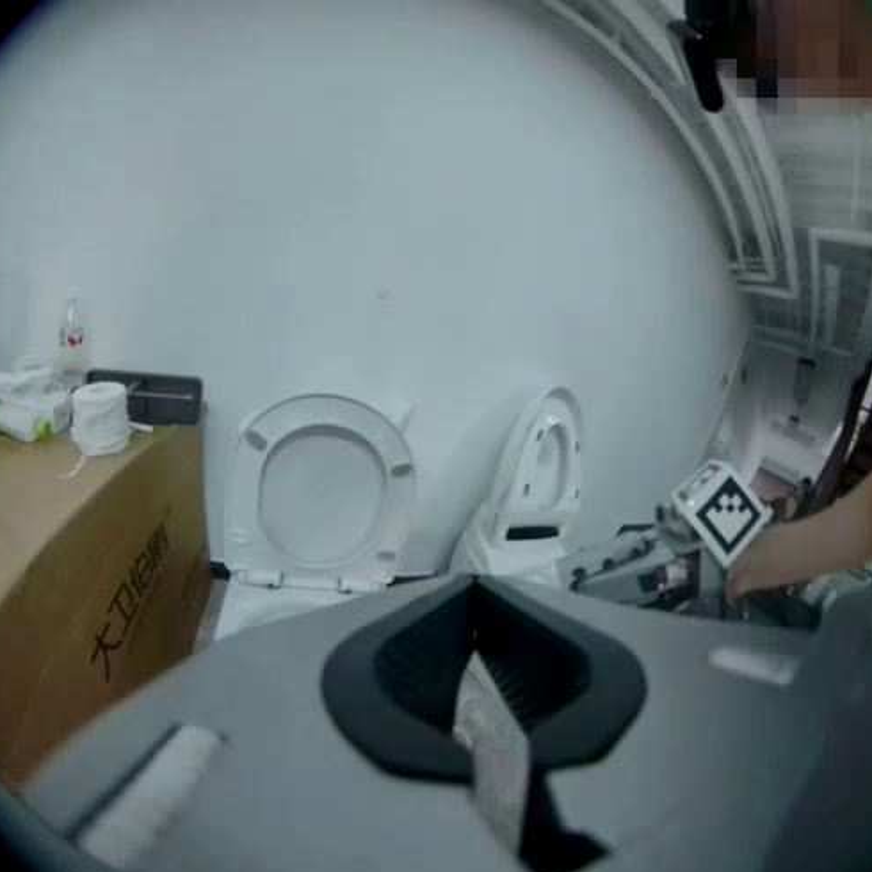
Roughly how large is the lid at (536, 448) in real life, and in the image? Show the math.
Real size: about 51.2 cm
Opposite edges: (532, 538), (539, 394)
Size in the image = sqrt((539 - 532)^2 + (538 - 394)^2) = 144 px
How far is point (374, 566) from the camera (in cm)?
55.6
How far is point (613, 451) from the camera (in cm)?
134.5
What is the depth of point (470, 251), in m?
0.694
